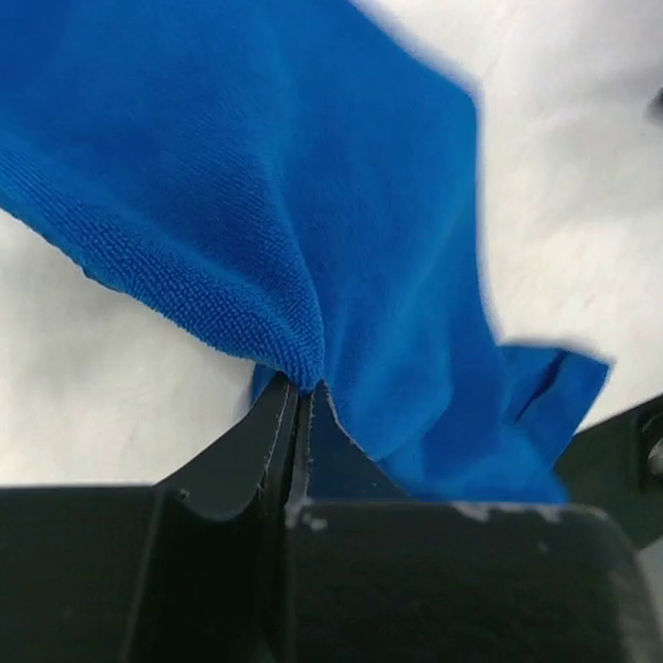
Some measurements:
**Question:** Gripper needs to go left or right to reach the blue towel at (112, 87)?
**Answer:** Easy: left.

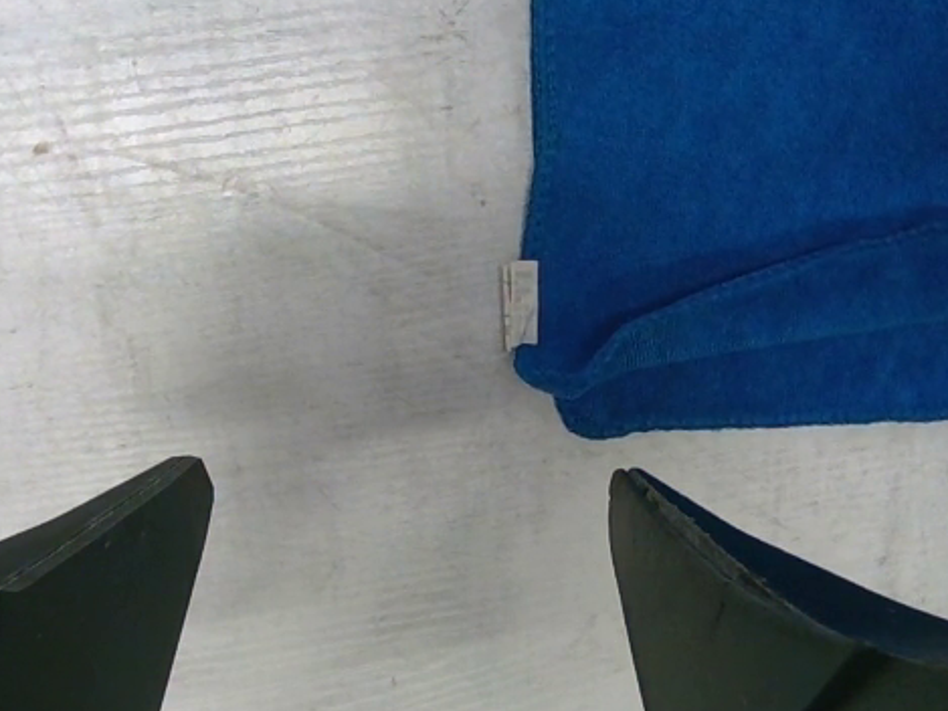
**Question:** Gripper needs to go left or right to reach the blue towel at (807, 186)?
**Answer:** Easy: right.

